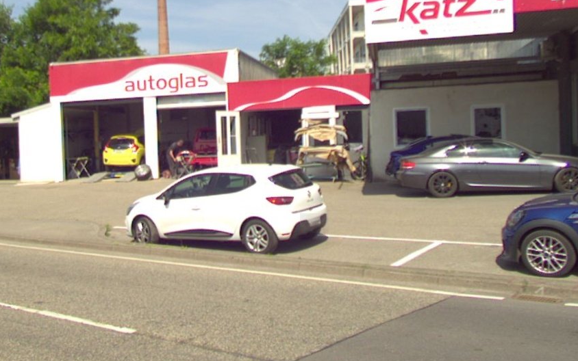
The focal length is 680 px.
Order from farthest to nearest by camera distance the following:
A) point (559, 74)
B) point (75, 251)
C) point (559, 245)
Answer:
point (559, 74) > point (75, 251) > point (559, 245)

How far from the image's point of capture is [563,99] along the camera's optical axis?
70.1 ft

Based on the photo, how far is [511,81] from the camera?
2342 centimetres

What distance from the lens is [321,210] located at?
40.3 feet

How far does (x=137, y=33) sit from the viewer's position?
38.5m

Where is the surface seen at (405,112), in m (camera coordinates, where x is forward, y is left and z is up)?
(22.43, -3.59, 2.11)

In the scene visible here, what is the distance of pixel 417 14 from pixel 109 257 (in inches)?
335

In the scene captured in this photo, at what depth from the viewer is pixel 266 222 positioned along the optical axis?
11260 millimetres

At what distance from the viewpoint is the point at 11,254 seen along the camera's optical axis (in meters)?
12.8

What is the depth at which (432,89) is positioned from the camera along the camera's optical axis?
78.0ft

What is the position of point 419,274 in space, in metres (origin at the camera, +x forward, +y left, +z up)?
(9.37, -1.65, -1.19)

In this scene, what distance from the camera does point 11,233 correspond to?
51.7 feet

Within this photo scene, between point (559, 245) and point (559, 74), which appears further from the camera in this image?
point (559, 74)

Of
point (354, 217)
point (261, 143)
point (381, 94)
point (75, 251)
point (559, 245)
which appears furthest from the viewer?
point (261, 143)

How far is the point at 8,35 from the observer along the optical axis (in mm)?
39209

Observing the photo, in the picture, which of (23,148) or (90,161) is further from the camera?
(90,161)

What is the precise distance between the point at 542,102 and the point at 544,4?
715cm

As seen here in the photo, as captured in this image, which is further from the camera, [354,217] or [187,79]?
[187,79]

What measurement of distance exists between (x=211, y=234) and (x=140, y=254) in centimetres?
130

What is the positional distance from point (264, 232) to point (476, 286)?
12.2 feet

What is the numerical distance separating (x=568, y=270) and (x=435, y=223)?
492cm

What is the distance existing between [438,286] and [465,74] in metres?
15.6

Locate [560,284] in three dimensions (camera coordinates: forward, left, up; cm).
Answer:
(920, -329, -124)
